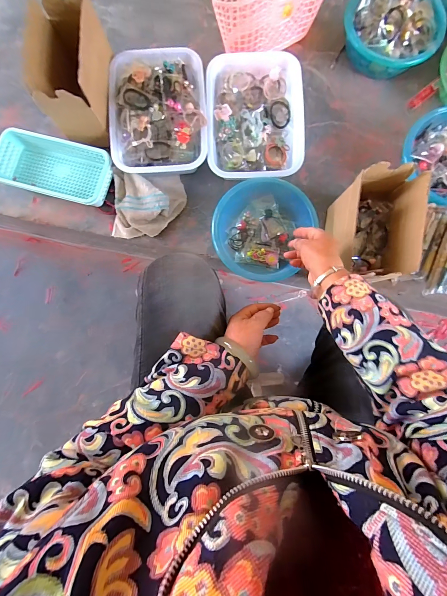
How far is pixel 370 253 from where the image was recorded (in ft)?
1.879

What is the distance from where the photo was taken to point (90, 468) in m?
0.267

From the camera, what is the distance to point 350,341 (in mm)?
366

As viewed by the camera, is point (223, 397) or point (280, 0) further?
point (280, 0)

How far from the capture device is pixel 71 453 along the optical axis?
28.8 cm

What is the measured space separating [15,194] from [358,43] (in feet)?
2.911

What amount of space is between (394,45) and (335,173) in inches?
11.26

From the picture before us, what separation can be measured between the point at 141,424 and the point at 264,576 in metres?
0.208

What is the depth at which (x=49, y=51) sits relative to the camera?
0.560 meters

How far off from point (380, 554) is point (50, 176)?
832mm

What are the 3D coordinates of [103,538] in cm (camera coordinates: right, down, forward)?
(-7.3, 14.6, 16.8)

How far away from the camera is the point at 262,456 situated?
0.224m

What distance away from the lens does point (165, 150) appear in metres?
0.615

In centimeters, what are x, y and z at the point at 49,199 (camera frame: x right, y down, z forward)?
(-42.6, -24.0, 67.8)

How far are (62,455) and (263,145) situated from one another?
0.665 meters

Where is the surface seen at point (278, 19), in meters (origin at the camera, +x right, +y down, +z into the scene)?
(0.124, -0.623, 0.621)

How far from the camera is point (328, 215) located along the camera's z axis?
65.5 centimetres

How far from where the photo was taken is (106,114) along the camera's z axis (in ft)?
2.012

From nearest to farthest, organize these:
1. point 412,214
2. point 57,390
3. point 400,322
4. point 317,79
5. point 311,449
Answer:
point 311,449 → point 400,322 → point 412,214 → point 317,79 → point 57,390

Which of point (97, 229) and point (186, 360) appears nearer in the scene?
point (186, 360)

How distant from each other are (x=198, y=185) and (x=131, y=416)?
1.791 feet

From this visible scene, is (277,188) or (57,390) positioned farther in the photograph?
(57,390)

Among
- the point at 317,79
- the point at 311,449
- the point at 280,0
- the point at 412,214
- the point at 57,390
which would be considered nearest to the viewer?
the point at 311,449
